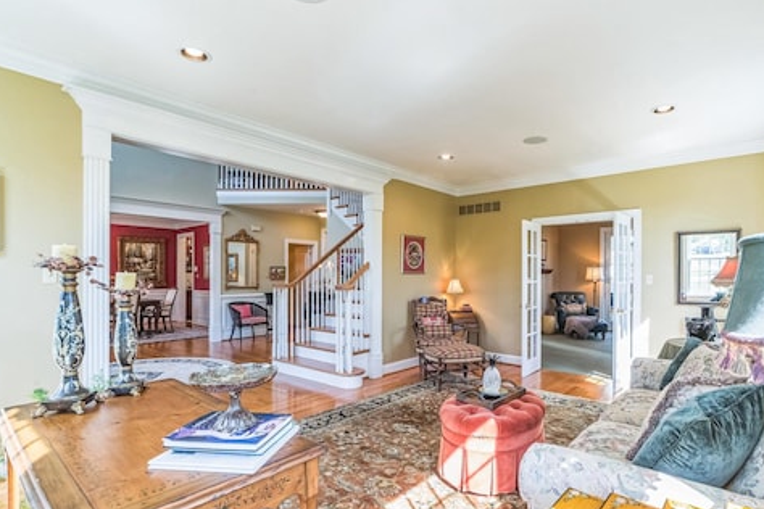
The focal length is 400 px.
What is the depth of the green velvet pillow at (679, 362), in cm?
270.2
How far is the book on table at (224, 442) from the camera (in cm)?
116.5
